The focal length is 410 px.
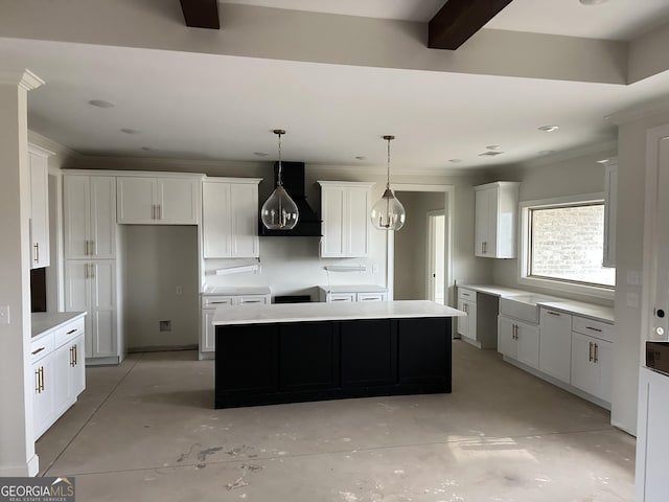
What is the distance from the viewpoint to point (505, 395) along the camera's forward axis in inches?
163

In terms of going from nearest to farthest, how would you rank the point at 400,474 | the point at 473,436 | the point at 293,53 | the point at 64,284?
the point at 293,53
the point at 400,474
the point at 473,436
the point at 64,284

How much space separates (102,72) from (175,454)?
2608 mm

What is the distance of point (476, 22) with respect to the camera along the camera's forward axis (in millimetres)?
2096

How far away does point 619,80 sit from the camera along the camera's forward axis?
104 inches

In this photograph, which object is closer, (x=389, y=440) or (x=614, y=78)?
(x=614, y=78)

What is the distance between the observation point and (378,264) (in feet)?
20.5

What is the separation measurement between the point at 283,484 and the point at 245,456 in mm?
466

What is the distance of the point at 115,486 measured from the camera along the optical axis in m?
2.60

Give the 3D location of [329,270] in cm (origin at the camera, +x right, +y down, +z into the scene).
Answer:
(-7, 28, 607)

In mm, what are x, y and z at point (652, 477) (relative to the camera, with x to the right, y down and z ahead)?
(1487, 1057, 1928)

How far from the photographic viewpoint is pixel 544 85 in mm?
2664

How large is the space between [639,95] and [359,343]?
9.73 feet

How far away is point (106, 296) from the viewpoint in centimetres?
502

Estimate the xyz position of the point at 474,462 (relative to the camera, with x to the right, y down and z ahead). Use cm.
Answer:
(98, 148, 288)

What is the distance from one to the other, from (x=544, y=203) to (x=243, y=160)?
399 cm

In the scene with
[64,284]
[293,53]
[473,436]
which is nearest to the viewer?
[293,53]

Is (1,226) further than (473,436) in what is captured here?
No

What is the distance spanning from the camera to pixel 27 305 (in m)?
2.65

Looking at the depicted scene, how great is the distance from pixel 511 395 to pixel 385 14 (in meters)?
3.65

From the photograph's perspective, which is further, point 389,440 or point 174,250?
point 174,250

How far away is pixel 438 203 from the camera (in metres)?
7.14

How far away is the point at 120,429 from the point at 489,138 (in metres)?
4.32
